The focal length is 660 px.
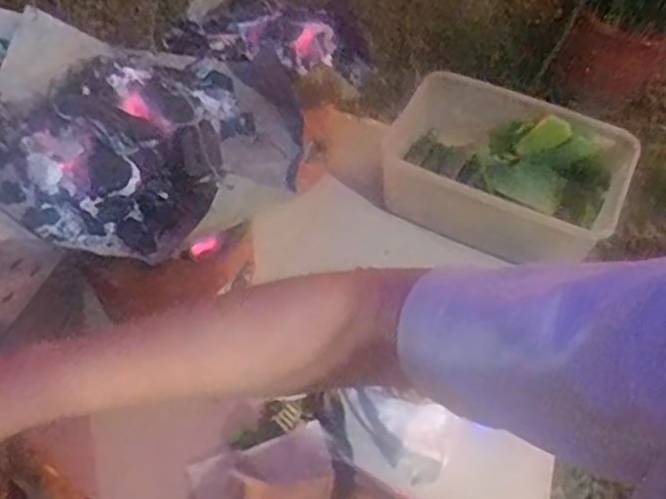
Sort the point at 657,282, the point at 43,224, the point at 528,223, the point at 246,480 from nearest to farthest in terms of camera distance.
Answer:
the point at 657,282
the point at 43,224
the point at 246,480
the point at 528,223

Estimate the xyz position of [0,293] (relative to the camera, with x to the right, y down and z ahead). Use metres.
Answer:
(-0.652, 0.087, 1.292)

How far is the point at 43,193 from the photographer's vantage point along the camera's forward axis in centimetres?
56.6

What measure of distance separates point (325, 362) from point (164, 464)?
35.4cm

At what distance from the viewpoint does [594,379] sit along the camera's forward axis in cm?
27.2

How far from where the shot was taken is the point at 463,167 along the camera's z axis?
808mm

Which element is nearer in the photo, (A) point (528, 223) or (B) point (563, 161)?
(A) point (528, 223)

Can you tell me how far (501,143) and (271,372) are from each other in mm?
600

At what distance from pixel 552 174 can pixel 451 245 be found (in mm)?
148

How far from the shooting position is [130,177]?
1.845 ft

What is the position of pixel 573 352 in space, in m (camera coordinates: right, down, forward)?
(0.101, 0.044, 0.278)

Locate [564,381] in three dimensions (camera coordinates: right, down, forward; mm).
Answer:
(98, 56, 280)

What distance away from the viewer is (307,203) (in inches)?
34.07

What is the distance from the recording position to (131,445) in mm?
632

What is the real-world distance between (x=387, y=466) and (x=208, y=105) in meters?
0.39

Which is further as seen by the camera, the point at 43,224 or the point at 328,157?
the point at 328,157

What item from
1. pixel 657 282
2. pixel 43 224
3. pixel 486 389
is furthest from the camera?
pixel 43 224

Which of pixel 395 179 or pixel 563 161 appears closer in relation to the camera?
pixel 395 179

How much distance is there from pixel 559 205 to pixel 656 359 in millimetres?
587

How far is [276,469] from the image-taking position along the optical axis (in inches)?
25.13

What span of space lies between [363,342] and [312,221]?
537 millimetres

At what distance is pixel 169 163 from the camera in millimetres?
569

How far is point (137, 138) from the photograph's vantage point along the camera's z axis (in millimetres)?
561
